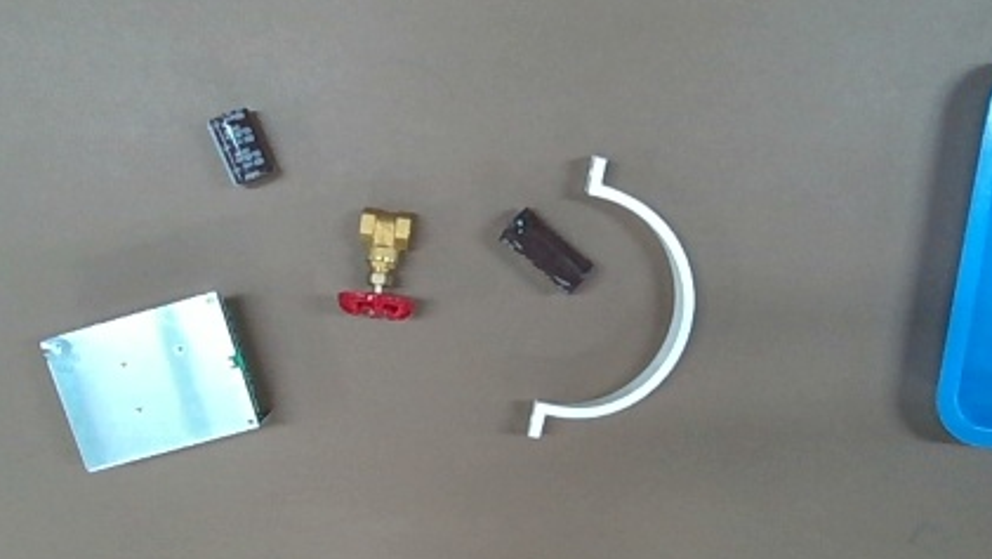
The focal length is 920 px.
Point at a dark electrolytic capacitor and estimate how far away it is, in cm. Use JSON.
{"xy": [236, 133], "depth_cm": 60.8}
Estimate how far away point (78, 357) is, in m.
0.63
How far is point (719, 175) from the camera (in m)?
0.63
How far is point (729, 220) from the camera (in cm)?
63.4
